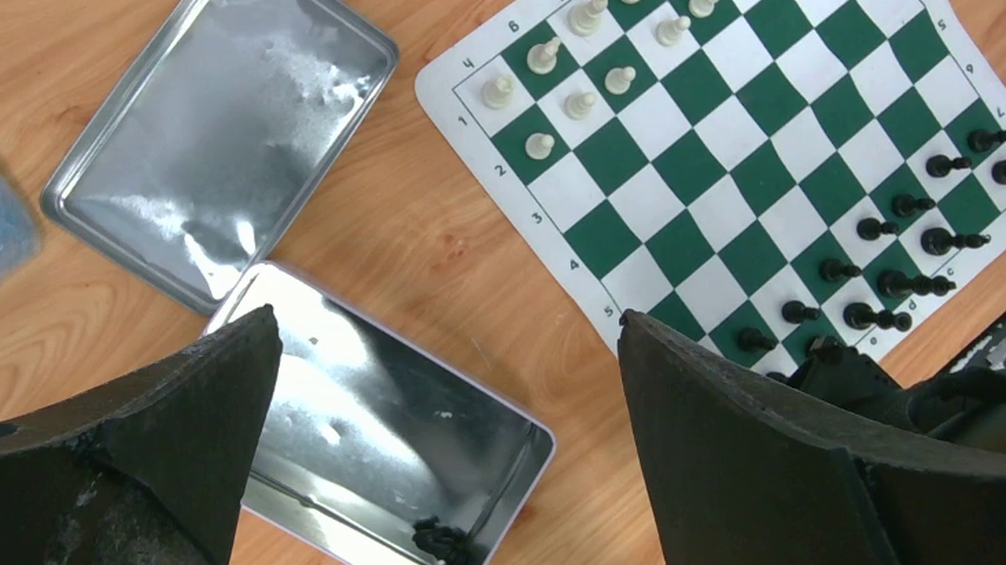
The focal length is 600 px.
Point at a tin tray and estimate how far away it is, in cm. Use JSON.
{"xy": [198, 161], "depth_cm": 34.0}
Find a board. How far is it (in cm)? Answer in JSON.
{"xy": [688, 206], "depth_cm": 37.8}
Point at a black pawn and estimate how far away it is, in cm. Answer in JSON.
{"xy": [942, 165], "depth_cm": 39.5}
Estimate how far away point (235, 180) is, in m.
0.343
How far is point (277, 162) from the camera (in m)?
0.346
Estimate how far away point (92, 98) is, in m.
0.334
